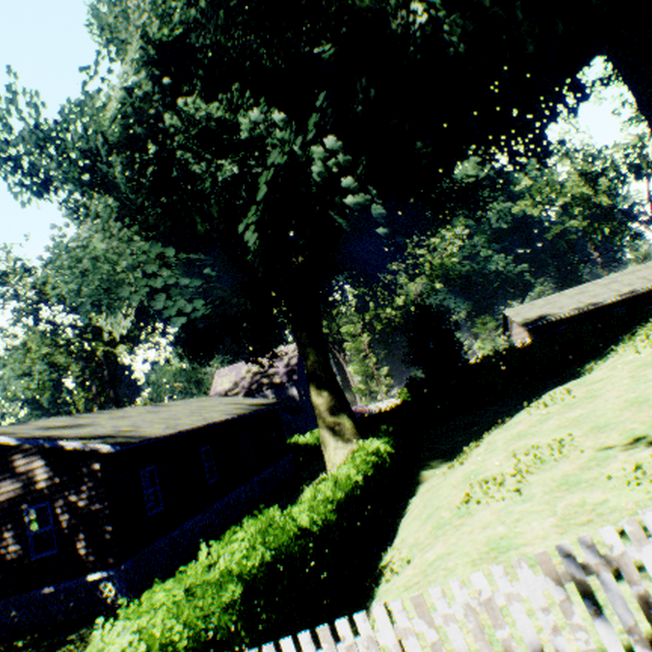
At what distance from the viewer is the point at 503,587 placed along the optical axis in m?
4.72

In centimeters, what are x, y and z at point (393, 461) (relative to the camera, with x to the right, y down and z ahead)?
(246, 505, 1982)

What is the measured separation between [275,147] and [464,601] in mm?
11937

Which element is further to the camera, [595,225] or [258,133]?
[595,225]

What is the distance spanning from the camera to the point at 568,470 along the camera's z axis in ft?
31.8

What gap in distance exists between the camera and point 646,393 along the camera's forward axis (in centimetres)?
1186

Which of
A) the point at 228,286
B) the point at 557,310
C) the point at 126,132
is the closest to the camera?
the point at 126,132

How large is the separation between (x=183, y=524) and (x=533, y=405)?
44.7 feet

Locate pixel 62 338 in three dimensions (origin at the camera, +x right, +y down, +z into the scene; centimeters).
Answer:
(-2560, 106, 4519)

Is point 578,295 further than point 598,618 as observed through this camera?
Yes

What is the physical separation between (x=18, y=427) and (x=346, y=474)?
41.2 ft

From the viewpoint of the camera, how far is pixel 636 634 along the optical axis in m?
4.52

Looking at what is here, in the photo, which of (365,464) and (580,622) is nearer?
(580,622)

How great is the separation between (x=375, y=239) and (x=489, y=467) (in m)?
7.02

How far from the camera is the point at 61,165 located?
1280cm

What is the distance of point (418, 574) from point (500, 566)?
4.73 metres

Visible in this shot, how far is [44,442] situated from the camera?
621 inches

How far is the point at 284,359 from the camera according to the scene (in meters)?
58.4

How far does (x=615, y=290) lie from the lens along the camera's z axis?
45.6 m

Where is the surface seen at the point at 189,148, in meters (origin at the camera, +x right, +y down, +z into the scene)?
(-4.21, -5.44, 13.86)

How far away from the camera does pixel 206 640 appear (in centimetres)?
633

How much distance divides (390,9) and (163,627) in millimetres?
16416

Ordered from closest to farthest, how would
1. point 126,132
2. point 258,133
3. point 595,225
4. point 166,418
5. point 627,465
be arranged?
1. point 627,465
2. point 258,133
3. point 126,132
4. point 166,418
5. point 595,225
